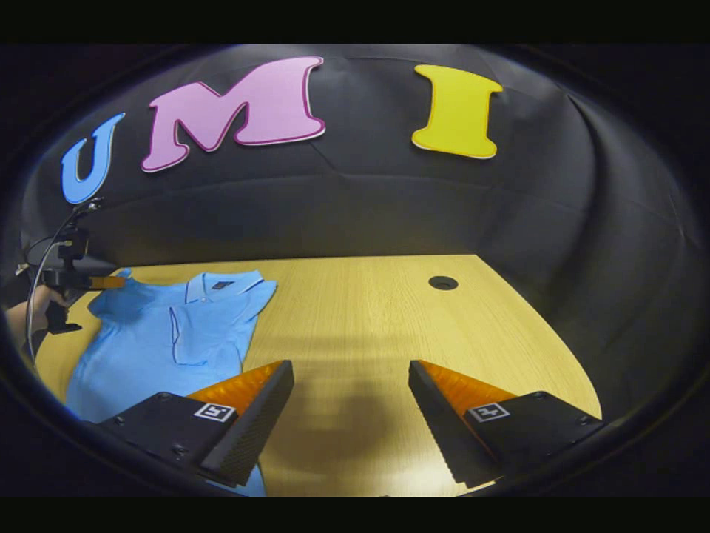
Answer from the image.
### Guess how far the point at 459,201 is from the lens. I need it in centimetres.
That's 43.5 centimetres.

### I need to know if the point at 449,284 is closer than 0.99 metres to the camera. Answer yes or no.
yes

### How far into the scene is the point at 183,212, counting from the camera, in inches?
About 15.3 inches.

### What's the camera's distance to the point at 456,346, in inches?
That's 10.3 inches.

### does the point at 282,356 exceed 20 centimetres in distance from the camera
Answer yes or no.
yes

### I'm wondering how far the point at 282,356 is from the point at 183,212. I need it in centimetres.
Approximately 44.6 centimetres.

